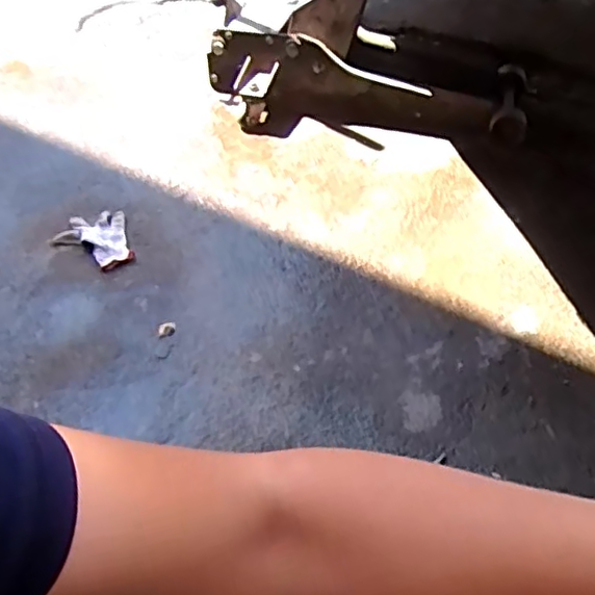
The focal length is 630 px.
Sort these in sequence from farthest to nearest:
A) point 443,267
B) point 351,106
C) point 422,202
1. point 351,106
2. point 422,202
3. point 443,267

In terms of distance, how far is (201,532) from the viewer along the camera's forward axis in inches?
11.51

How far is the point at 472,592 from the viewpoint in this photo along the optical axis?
0.311m

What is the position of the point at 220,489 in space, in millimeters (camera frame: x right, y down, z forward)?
(-38, 94, 309)

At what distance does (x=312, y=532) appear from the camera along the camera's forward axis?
314 millimetres

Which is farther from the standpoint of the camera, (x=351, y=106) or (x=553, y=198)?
(x=351, y=106)

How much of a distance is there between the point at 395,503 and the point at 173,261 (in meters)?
0.906

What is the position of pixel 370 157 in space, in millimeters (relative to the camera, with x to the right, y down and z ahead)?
(160, -304, 1377)

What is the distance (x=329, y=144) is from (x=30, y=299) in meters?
0.700

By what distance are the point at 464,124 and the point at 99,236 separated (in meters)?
0.814

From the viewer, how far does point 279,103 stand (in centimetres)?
144.4

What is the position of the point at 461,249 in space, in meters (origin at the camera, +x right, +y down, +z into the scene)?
(0.305, -0.090, 1.178)

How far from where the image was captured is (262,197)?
1303 millimetres

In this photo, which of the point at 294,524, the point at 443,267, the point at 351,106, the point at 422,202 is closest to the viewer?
the point at 294,524

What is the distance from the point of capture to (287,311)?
1083mm

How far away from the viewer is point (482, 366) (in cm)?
98.9

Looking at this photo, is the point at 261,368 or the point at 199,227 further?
the point at 199,227

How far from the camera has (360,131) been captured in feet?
4.733

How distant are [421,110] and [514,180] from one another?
0.260 metres

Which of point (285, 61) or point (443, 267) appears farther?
point (285, 61)

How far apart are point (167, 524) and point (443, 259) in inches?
37.63

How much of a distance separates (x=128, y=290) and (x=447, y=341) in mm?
550

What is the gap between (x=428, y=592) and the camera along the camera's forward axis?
0.312 metres
